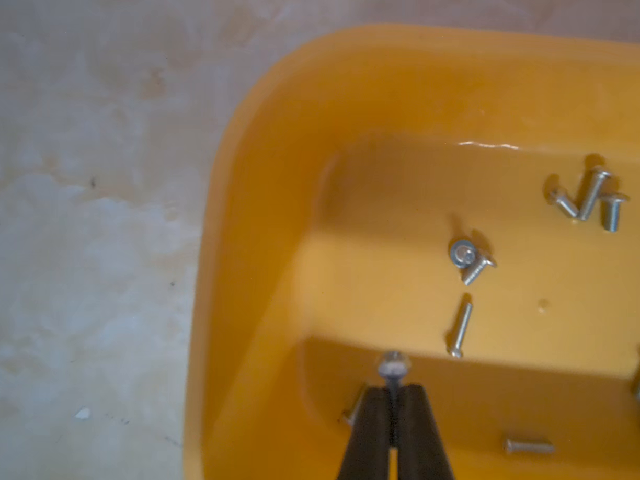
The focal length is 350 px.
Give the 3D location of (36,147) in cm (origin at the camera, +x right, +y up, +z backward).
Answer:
(-13.3, 4.3, -19.8)

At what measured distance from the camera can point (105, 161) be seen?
0.191m

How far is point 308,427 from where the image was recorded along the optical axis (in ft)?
0.549

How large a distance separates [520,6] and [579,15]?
2.8cm

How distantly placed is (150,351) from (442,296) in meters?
0.140

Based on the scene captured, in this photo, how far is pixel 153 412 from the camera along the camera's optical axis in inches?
7.58

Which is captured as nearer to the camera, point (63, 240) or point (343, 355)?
point (343, 355)

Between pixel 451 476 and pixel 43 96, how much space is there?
23.0 cm

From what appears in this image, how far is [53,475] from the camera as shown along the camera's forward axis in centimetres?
20.5

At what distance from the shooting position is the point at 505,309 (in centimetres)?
14.8

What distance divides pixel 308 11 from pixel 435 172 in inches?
3.72

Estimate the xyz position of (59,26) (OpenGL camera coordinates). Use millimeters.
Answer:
(-124, 98, -192)

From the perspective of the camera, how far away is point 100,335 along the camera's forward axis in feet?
0.644

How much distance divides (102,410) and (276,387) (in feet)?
0.307

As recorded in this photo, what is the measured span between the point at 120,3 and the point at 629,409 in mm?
297

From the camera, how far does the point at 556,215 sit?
138 millimetres

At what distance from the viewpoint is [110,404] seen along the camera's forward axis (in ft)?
0.647

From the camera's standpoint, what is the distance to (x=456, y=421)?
15.6 cm

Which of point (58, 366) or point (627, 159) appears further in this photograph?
point (58, 366)

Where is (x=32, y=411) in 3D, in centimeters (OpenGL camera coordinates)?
(-13.3, -7.5, -20.6)

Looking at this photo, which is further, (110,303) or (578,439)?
(110,303)
